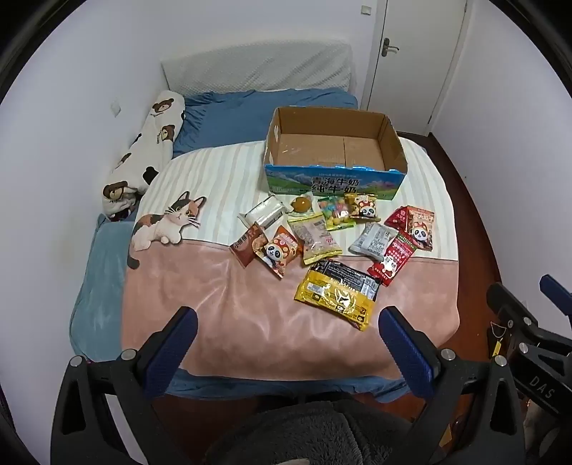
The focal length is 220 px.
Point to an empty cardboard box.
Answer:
[334, 152]

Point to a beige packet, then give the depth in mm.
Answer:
(316, 238), 465 mm

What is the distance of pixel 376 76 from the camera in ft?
4.41

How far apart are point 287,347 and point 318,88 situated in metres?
1.78

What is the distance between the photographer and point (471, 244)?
1272 millimetres

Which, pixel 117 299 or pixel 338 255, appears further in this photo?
pixel 117 299

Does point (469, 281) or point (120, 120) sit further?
point (469, 281)

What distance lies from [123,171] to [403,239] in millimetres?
1273

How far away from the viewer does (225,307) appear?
0.43m

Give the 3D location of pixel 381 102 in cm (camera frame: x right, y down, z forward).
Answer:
(85.2, -129.1, 157.6)

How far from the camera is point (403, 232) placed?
45.3 cm

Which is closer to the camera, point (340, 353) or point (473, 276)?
point (340, 353)

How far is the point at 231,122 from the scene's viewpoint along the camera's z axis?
122.4cm

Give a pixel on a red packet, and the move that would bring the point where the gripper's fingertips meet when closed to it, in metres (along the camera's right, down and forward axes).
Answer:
[393,259], offset (0.225, 0.001, 0.301)

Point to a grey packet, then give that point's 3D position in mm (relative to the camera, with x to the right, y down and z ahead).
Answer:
[372, 241], at (181, -2, 451)

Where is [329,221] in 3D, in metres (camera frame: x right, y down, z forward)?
(0.091, -0.048, 0.481)

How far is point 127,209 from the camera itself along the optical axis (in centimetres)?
83.9

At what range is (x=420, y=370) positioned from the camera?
0.238 feet

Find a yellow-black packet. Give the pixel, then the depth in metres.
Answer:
[336,295], 0.406 metres

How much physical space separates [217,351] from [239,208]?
1.066 feet

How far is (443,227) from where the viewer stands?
1.463 feet

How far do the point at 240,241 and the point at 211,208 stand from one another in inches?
5.00

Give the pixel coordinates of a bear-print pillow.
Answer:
[143,154]
